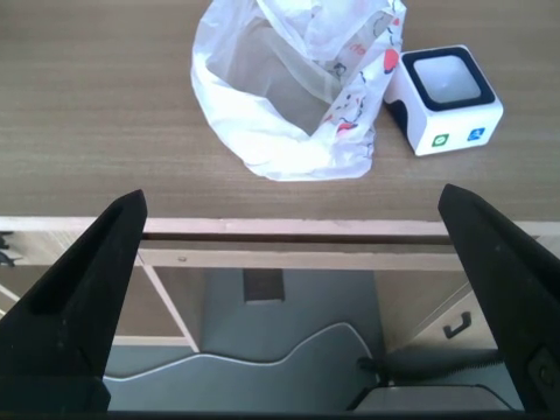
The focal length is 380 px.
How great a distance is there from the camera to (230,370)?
98.4 cm

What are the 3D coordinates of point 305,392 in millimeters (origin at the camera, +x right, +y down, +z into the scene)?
(64, 467, 968)

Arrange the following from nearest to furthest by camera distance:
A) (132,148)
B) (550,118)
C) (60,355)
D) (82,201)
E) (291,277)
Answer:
1. (60,355)
2. (82,201)
3. (132,148)
4. (550,118)
5. (291,277)

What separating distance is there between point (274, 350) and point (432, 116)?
78.6 cm

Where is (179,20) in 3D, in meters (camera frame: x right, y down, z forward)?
(-0.160, -0.302, 0.602)

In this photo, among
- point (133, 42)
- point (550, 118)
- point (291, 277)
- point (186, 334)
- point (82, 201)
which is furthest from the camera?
point (291, 277)

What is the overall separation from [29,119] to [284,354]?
0.816 m

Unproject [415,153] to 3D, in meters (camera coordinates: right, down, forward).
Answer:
(0.158, -0.065, 0.455)

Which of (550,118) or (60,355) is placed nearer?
(60,355)

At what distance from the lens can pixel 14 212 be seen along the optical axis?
0.383 meters

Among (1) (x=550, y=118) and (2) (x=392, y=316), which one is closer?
(1) (x=550, y=118)

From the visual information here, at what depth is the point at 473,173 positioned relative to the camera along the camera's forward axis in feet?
1.492

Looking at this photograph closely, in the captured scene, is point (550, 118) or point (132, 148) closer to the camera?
point (132, 148)

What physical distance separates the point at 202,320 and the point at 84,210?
27.71 inches

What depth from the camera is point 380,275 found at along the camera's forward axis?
1088 mm

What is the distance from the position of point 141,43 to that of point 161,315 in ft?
2.139

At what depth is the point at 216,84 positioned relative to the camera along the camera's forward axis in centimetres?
39.2

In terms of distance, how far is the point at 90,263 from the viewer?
91 mm

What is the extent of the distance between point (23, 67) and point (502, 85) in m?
0.672

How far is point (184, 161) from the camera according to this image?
17.15 inches

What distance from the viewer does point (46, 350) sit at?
0.071 m

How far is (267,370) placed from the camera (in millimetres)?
990

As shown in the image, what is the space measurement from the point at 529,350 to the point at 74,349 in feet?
0.336
